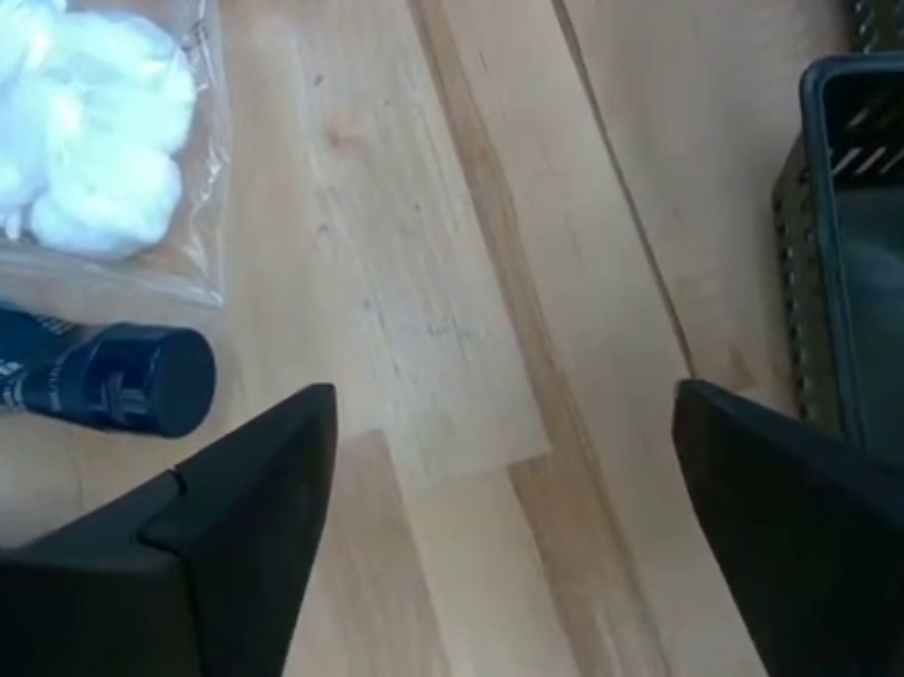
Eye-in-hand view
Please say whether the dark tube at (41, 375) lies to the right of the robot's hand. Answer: No.
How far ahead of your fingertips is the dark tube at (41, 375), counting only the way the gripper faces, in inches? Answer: 2.0
